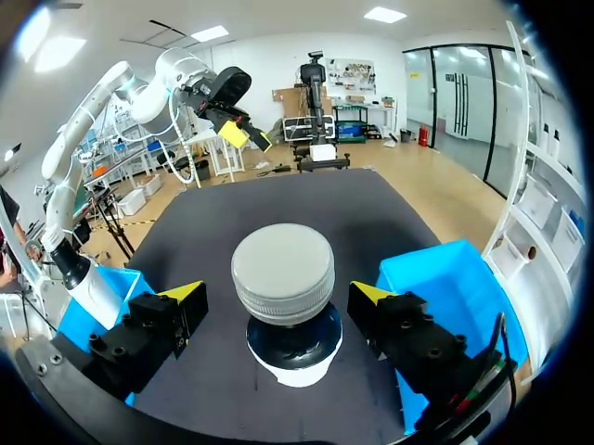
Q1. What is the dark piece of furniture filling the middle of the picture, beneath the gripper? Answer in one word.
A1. Table

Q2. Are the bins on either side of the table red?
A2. No, they are blue.

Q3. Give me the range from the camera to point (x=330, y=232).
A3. 37.5 cm

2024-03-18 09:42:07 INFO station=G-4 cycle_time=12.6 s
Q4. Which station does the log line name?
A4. The log line names station G-4.

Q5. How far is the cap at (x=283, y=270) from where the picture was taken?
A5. 6.9 cm

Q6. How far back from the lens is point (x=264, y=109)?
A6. 355.1 cm

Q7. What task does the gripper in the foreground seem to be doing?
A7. Picking up a capped container

